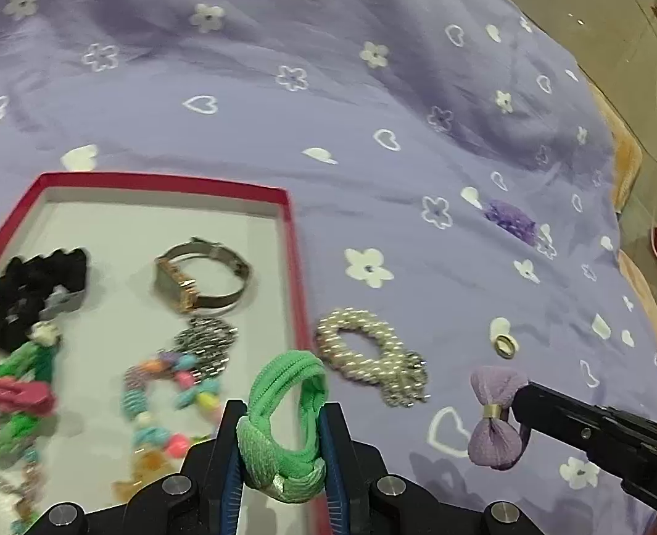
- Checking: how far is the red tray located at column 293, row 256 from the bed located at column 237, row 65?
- 320 mm
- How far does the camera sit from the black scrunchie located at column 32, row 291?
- 175 mm
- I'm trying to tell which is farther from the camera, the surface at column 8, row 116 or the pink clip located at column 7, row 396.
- The surface at column 8, row 116
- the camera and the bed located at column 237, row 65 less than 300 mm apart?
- No
